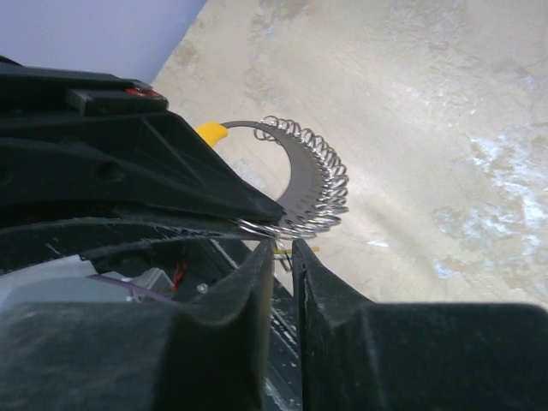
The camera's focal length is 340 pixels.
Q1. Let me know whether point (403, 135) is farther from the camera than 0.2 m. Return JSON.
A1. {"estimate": true}

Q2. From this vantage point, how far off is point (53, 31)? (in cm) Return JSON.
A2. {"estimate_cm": 47.5}

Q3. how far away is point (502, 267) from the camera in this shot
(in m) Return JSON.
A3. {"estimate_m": 0.327}

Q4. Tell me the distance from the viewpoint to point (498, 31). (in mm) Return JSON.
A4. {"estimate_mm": 362}

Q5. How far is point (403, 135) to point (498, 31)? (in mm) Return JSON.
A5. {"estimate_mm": 147}

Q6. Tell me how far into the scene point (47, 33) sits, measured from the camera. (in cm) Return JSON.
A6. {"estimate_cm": 47.2}

